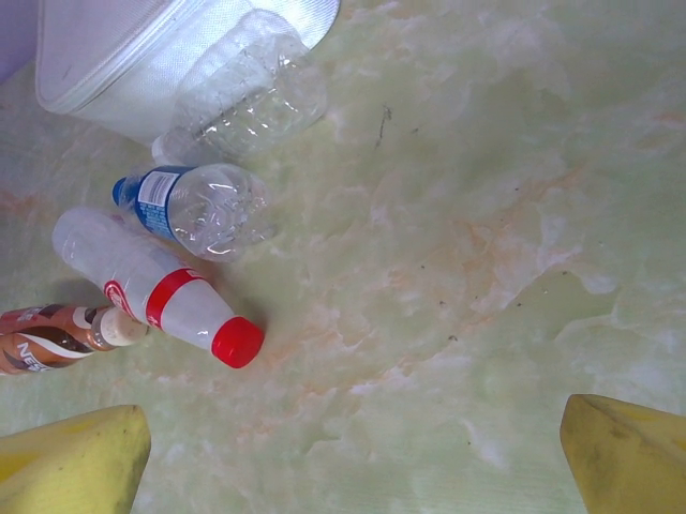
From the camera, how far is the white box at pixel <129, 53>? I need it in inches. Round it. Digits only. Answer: 10
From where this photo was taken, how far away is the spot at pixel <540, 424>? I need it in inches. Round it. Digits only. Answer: 7
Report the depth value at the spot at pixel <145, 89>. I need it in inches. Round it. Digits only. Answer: 12
